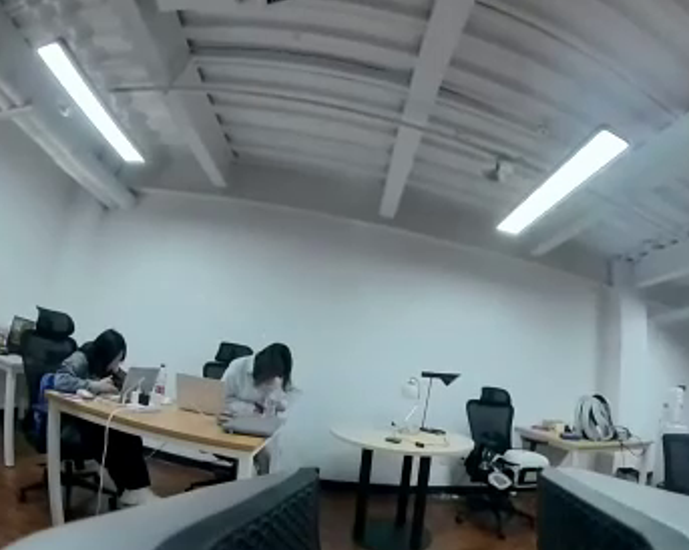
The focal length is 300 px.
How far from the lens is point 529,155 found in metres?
2.002

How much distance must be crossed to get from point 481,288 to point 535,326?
0.726 meters

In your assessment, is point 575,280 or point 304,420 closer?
point 304,420

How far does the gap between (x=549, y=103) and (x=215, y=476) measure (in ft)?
12.096

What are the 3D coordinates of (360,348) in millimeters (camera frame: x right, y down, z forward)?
(127, 633, 2597)

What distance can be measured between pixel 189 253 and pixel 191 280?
0.252m

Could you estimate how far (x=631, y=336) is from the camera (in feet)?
7.894

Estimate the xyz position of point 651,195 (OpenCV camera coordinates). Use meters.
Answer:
(2.520, -0.828, 1.753)

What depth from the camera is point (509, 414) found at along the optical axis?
2.072 meters

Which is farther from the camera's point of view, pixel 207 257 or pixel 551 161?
pixel 207 257

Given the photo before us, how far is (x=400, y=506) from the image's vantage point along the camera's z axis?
1719 mm

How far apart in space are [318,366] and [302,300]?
59.4cm

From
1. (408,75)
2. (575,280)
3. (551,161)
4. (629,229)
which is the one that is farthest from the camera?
(575,280)

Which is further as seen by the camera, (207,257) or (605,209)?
(207,257)

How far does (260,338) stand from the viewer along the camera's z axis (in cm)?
263.0

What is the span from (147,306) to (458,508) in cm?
326.8

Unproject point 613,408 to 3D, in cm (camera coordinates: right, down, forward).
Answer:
(288.3, 140.0, 222.7)

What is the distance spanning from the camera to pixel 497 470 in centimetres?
160.2

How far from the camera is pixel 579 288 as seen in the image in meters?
2.761

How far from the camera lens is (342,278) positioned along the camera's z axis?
277.3 centimetres

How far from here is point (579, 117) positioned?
1520 millimetres

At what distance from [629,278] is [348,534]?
13.135 ft

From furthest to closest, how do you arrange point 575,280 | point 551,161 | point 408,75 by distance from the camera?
1. point 575,280
2. point 551,161
3. point 408,75
